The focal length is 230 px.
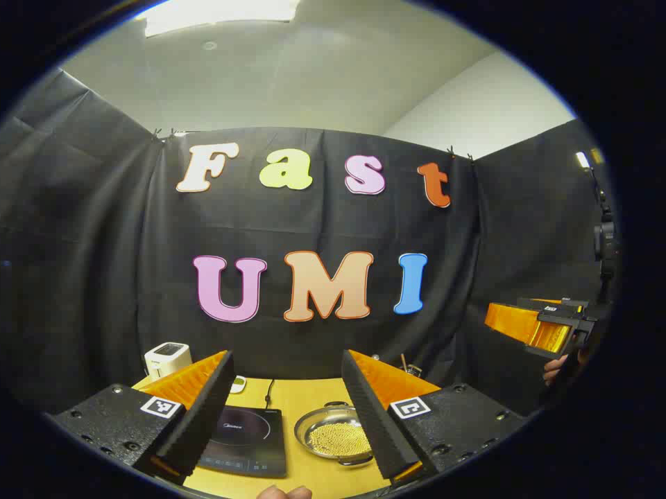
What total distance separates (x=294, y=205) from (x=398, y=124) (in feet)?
4.530

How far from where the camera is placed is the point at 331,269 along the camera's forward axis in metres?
0.845

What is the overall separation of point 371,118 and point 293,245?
149.0 centimetres

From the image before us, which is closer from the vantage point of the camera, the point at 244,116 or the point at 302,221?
the point at 302,221

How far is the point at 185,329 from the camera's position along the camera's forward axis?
68.9cm

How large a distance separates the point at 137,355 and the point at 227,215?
2.574 feet

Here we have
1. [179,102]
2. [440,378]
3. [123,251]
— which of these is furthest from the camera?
[179,102]

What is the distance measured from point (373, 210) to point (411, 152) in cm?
45.3

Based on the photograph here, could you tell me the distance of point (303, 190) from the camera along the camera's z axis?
2.803ft

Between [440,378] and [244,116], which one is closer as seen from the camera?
[440,378]

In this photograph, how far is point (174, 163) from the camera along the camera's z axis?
29.88 inches

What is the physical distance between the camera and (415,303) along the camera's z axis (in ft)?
2.958

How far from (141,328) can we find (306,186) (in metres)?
0.979

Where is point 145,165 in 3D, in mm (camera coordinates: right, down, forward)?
(-873, -485, 709)

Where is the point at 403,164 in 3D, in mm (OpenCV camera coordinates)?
(358, -461, 973)

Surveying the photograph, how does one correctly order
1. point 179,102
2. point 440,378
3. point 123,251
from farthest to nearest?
point 179,102 → point 440,378 → point 123,251

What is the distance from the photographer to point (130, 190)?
0.626 metres

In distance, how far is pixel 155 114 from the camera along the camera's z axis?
1.080 m

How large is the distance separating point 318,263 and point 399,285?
1.189 feet

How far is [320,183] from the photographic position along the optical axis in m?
0.874

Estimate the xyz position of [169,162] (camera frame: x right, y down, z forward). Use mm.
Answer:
(-737, -482, 755)

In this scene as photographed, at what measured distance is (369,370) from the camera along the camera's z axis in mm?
115

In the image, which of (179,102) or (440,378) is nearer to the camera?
(440,378)
